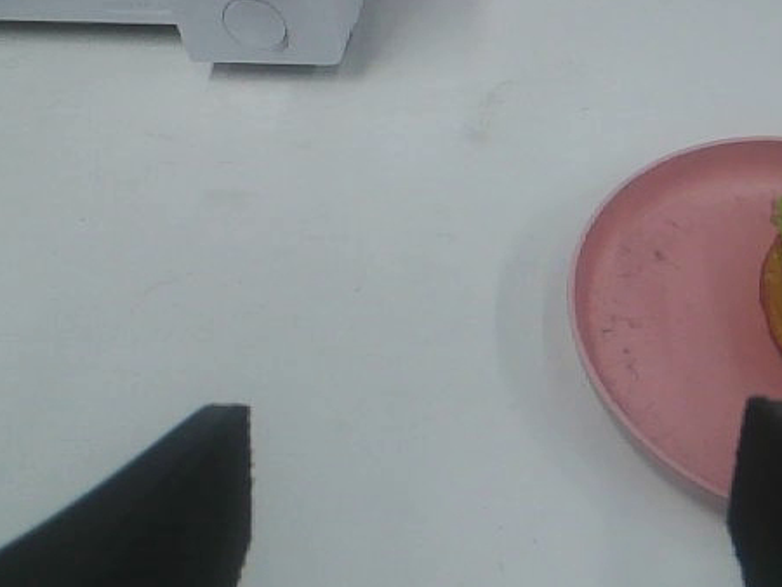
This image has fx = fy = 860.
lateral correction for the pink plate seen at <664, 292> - right
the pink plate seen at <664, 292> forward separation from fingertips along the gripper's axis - 11 inches
